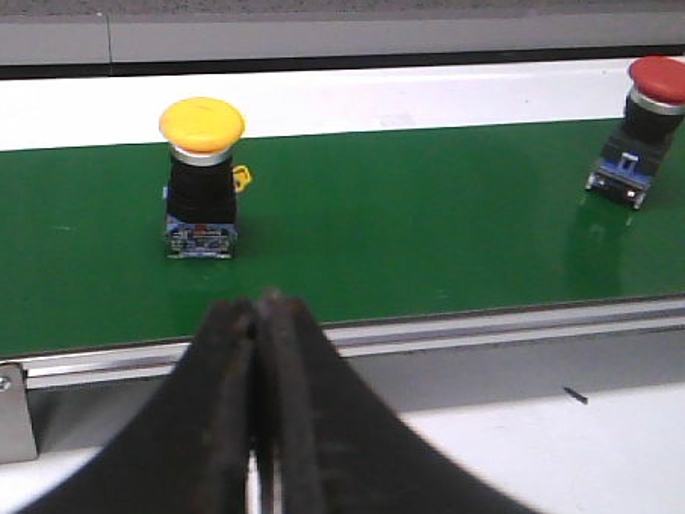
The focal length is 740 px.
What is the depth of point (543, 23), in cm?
66.2
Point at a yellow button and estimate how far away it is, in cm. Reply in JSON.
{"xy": [197, 124], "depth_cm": 32.8}
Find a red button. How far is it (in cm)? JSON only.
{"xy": [664, 79], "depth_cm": 37.2}
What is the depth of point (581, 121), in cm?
47.7
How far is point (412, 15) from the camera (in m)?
0.628
